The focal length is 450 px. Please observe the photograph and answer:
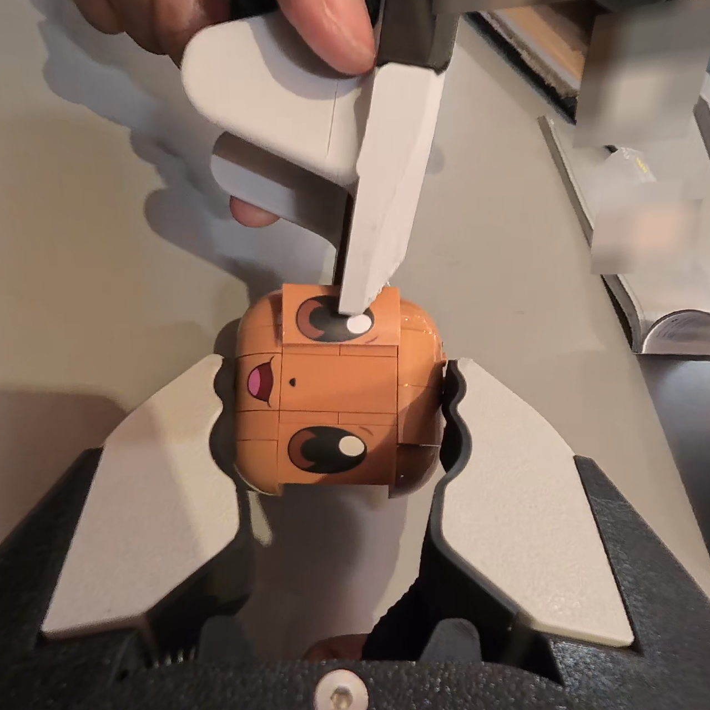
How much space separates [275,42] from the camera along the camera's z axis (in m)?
0.11

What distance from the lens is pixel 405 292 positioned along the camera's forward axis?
0.712 ft

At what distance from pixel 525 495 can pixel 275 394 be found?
67mm

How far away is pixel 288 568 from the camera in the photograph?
0.14 m

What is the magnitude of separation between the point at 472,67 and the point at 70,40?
0.26 metres

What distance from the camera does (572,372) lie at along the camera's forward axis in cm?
25.0

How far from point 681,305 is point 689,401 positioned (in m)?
0.07

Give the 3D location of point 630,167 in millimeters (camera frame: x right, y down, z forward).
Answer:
(228, -153, 393)

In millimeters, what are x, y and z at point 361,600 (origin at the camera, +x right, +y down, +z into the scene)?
(2, 84, 146)

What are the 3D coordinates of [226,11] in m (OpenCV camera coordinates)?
(-0.036, -0.095, 0.132)

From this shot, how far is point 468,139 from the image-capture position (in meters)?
0.30

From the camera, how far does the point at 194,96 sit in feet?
0.35

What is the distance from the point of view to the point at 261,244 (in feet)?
0.62

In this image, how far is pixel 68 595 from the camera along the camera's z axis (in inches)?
2.34

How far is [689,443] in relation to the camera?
0.898ft
